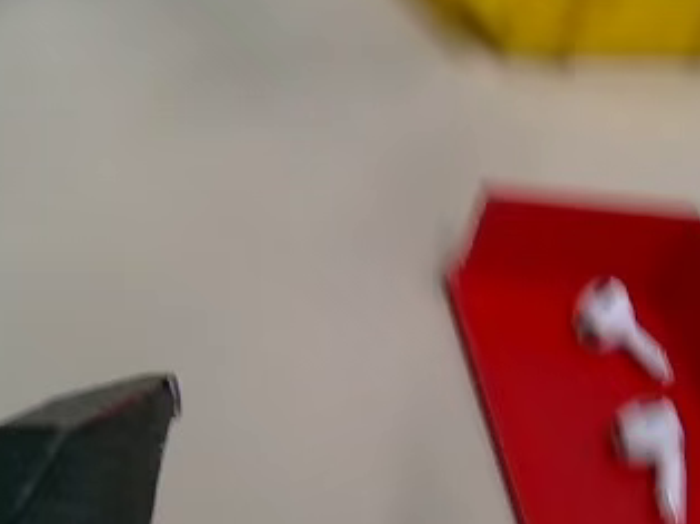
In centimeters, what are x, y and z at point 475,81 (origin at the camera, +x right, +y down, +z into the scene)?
(5.6, -7.9, 39.2)

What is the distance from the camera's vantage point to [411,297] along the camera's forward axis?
26.5 cm

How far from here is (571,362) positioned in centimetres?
25.6

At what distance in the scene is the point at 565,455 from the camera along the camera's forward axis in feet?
0.741

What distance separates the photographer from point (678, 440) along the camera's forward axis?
0.755ft

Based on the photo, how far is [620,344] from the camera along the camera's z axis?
26.4cm

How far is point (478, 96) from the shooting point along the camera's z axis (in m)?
0.381

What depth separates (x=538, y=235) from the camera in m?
0.270

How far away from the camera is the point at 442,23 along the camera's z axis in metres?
0.431

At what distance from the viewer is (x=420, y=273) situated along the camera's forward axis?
0.275 metres

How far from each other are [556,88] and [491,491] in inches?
9.47

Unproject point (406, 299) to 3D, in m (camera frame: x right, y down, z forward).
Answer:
(0.017, 0.012, 0.264)

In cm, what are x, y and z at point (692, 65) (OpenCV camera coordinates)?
(18.0, -10.3, 45.8)
